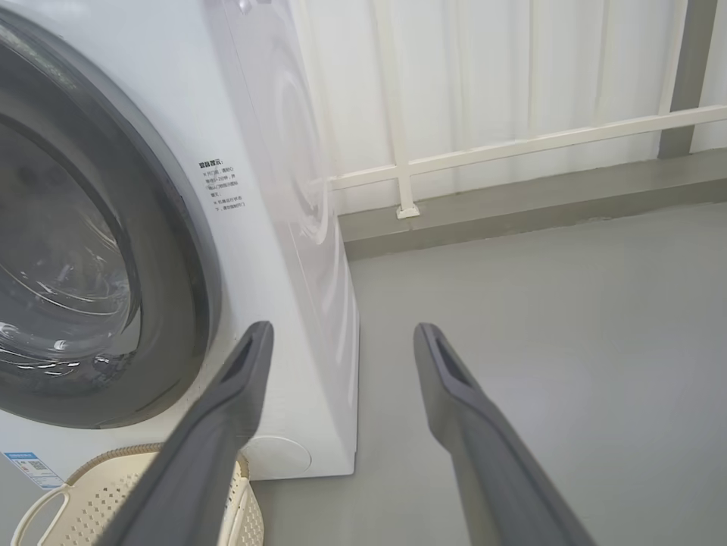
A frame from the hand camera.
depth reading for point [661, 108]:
122 centimetres.
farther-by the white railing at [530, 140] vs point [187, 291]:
92 centimetres.
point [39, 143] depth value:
31 centimetres.
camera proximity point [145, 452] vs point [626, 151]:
Point [145, 452].
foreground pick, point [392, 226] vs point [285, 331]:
Point [285, 331].
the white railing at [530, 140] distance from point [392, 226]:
51 centimetres.
